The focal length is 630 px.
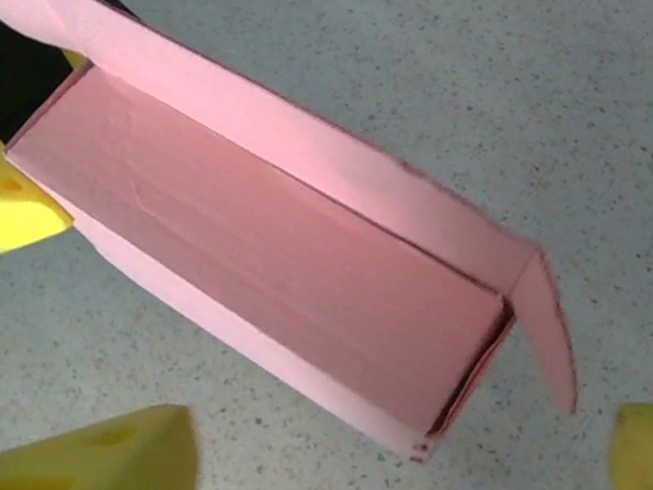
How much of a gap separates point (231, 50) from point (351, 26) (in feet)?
0.312

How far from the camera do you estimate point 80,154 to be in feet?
0.621

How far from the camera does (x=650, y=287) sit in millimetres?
292

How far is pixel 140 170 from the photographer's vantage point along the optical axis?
18.2 cm

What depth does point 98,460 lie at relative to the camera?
0.078 meters

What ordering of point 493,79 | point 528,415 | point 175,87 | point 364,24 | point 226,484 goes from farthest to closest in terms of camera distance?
point 364,24 → point 493,79 → point 226,484 → point 528,415 → point 175,87

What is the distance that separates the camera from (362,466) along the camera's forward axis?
1.032 feet

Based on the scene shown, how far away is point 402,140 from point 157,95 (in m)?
0.218

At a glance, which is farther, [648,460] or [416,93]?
[416,93]

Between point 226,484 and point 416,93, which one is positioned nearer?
point 226,484

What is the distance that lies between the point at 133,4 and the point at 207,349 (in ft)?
1.061

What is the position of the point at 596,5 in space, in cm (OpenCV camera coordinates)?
(16.7, -14.9, 36.4)

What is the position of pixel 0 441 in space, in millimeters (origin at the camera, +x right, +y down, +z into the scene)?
(-194, 117, 405)

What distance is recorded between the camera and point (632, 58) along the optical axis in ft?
1.120

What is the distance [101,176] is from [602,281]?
23.6 centimetres

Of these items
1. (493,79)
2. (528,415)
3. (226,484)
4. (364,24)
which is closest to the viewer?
(528,415)

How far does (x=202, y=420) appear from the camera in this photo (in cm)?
35.8

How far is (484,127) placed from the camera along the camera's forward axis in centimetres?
36.1

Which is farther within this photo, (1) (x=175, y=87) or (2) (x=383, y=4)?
(2) (x=383, y=4)

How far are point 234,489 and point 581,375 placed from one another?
7.27 inches

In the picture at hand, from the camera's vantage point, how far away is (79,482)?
0.073 meters

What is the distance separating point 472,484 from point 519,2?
29.0cm

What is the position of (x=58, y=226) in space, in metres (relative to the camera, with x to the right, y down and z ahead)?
(-0.084, -0.006, 0.208)
